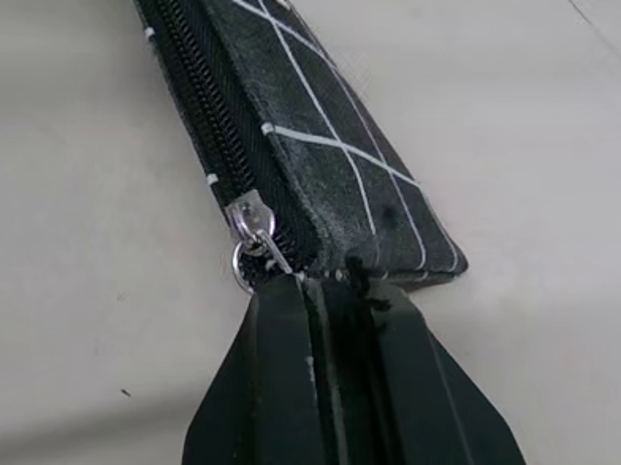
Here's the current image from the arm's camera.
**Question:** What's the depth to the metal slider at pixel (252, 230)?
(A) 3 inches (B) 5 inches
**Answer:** (B) 5 inches

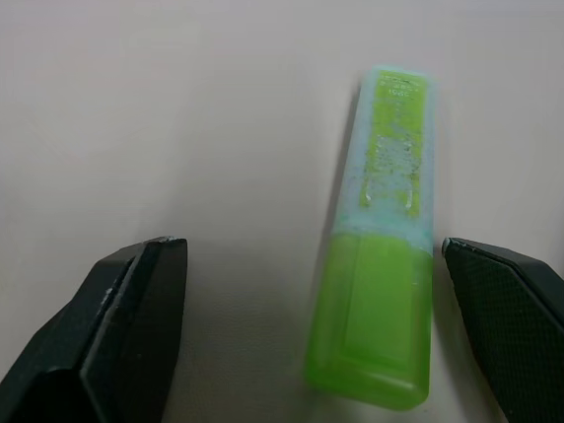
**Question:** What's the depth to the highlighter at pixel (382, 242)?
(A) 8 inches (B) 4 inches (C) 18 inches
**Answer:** (B) 4 inches

